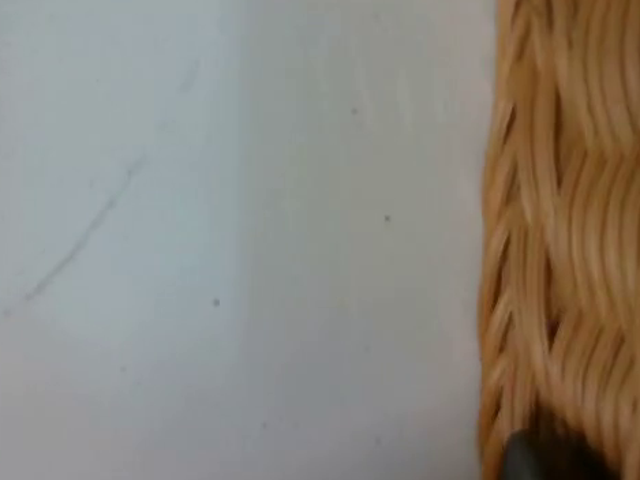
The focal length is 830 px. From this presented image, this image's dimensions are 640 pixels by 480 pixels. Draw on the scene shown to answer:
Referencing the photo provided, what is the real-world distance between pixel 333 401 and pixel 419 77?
0.054 meters

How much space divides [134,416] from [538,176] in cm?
6.7

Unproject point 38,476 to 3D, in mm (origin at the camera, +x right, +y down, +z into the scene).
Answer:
(-39, 33, 115)

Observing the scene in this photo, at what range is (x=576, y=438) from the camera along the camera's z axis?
10.8cm

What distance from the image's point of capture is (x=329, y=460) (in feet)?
0.439

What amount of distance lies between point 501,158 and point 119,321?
0.201 feet

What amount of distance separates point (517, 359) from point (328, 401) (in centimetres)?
3.1

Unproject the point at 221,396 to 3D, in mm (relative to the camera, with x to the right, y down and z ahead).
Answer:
(-15, 23, 125)

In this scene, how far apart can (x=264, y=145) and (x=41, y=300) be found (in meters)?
0.040

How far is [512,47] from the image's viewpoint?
0.125 metres

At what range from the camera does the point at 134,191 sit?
120mm

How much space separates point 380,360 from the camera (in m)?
0.136

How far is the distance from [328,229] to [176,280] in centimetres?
2.6

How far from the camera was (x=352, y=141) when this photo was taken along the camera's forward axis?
13.4 centimetres

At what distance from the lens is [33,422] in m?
0.114

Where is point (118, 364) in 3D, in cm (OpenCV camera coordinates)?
(-2.9, 1.8, 11.9)

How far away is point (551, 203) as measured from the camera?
0.374ft

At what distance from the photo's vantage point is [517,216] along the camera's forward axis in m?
0.123
